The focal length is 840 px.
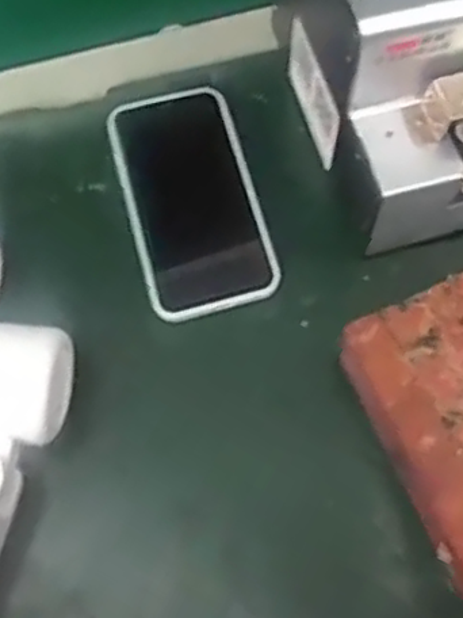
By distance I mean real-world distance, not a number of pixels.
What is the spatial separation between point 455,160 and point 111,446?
232 mm

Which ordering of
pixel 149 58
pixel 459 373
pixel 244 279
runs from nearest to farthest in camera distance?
pixel 459 373 → pixel 244 279 → pixel 149 58

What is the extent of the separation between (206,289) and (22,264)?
0.338ft

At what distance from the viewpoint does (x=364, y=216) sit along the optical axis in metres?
0.493

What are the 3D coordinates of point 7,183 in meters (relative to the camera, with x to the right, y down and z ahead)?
(-0.131, -0.075, 0.498)

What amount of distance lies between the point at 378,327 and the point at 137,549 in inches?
6.37

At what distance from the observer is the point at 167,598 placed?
0.433 meters

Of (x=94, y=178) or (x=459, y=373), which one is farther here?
(x=94, y=178)

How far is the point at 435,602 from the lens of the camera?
16.83 inches

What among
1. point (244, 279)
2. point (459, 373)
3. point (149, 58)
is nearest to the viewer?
point (459, 373)

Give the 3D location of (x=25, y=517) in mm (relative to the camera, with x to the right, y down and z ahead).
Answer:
(-101, 100, 447)

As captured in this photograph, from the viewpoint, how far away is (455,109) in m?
0.415

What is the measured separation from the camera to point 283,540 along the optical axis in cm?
44.0

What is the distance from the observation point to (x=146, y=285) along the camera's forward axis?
0.482 m

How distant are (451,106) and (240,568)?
254mm

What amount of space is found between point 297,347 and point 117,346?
0.322 ft

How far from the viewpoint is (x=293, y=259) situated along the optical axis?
0.487 m

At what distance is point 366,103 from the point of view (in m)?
0.429

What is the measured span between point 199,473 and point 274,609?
7.3cm

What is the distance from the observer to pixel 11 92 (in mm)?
527

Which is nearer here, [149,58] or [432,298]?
[432,298]

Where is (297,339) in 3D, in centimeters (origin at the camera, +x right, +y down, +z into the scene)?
(3.7, 1.6, 47.5)

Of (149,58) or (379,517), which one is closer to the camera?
(379,517)
